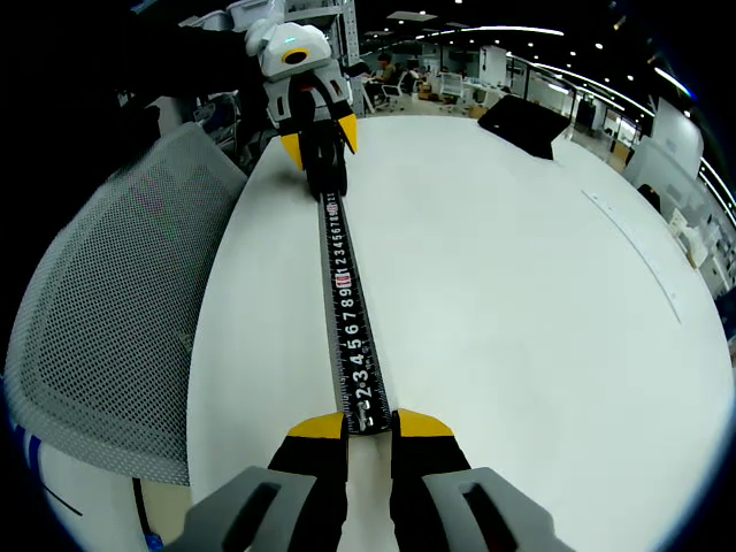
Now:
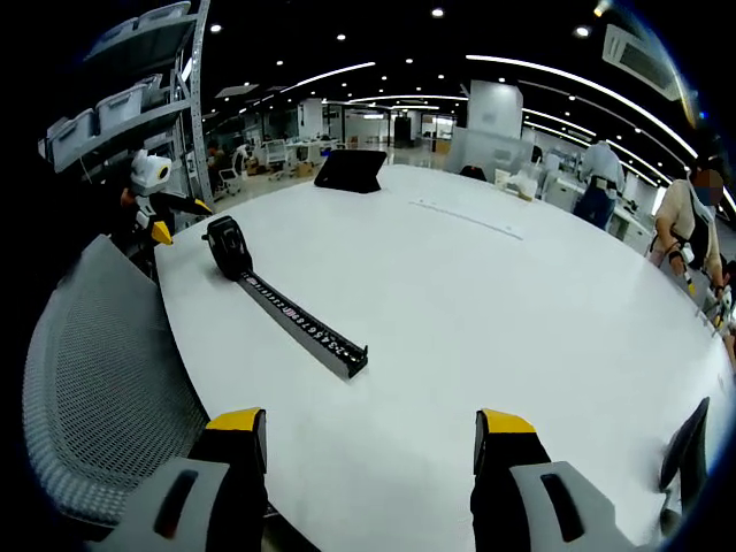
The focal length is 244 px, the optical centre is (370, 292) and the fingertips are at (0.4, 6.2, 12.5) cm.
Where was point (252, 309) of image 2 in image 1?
[312, 249]
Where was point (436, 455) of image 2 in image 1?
out of view
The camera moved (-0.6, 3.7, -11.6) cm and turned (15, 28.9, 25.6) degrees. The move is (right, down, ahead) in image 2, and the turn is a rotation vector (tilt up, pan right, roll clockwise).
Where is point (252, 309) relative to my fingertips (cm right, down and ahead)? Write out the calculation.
Match in image 1: (312, 249)
Lens distortion: small
With the camera's turn undone = (312, 249) rotated by (-15, -28.9, -25.6) degrees = (149, 382)
Disparity in x = 149 − 252 = -103 px
Pixels from centre = 149 − 370 = -221 px
Depth = (focal length × move right − pixels from centre × move ahead) / disparity = (244 × (-0.6) − (-221) × (-11.6)) / (-103) = (-146.4 − 2563.6) / (-103) = -2710 / (-103) = 26.3 cm
Right of the camera ≈ -13.9 cm
Down from the camera ≈ 2.0 cm
Offset = (right, down, depth) − fingertips = (-13.9, 2.0, 26.3) − (0.4, 6.2, 12.5) = (-14.3, -4.2, 13.8) cm
Would the fingertips close on that exact spot? no
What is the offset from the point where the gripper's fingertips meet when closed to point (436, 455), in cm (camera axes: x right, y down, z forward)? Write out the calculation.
Match in image 1: out of view, so can't triangulate
Depth ≈ 14.8 cm
Right of the camera ≈ 4.9 cm
Down from the camera ≈ 12.2 cm
Offset = (right, down, depth) − fingertips = (4.9, 12.2, 14.8) − (0.4, 6.2, 12.5) = (4.5, 6.0, 2.3) cm
Would the fingertips close on that exact spot? no
